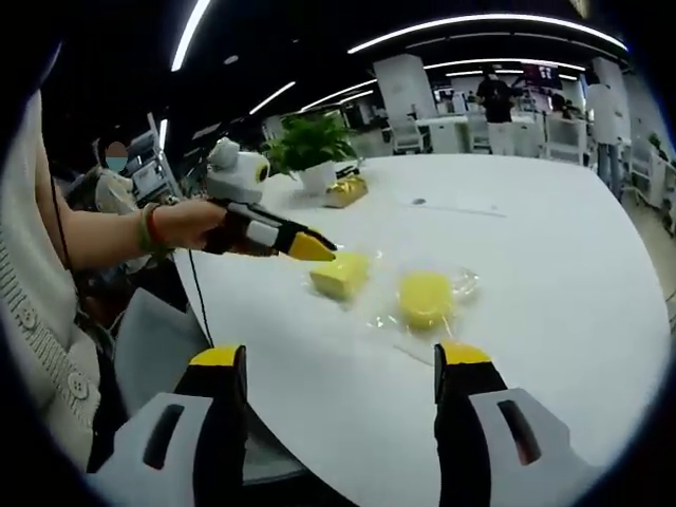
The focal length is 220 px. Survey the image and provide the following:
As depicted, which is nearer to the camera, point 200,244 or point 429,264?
point 200,244

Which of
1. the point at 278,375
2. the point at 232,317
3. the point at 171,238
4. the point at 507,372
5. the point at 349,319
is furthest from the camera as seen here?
the point at 232,317

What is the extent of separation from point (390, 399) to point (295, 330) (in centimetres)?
19.0

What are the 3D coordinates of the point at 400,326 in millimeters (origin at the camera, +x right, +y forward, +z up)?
(85, 285, -105)

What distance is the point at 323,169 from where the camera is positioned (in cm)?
81.8

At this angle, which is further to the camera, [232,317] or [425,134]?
[425,134]

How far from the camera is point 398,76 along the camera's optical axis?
4.060m

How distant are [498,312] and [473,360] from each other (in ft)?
0.748

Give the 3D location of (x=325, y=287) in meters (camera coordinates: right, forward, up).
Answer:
(-0.022, 0.376, -0.064)

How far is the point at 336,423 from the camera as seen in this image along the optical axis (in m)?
0.195

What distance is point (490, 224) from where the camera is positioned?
0.396 meters

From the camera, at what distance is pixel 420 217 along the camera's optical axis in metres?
0.510

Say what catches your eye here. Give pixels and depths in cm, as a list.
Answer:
- potted plant (315,148): 76.5 cm
- square block (340,274): 35.6 cm

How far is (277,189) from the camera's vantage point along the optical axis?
53.14 inches

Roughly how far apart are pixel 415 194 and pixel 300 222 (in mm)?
375

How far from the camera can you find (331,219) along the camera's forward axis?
2.170ft

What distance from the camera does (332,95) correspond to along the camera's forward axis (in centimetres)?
465.5

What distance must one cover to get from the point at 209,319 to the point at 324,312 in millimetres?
282
